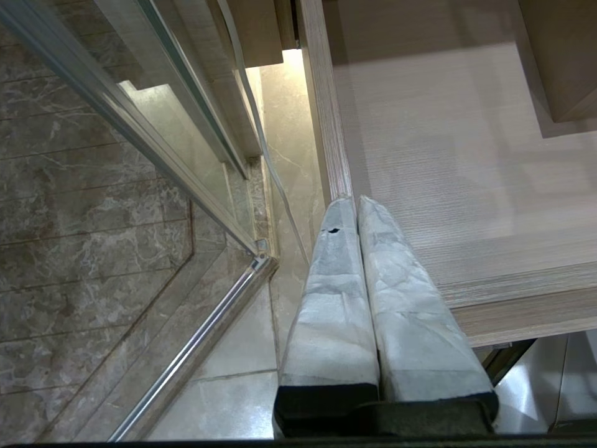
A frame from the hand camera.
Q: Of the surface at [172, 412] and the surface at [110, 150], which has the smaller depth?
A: surface at [172, 412]
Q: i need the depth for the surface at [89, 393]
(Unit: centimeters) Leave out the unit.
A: 62.9
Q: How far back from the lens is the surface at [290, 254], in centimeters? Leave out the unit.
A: 68.3
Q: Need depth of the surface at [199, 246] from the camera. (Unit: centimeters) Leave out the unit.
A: 68.3
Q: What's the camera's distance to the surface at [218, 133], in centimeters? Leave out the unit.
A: 52.1
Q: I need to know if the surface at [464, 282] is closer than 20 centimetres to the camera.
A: no
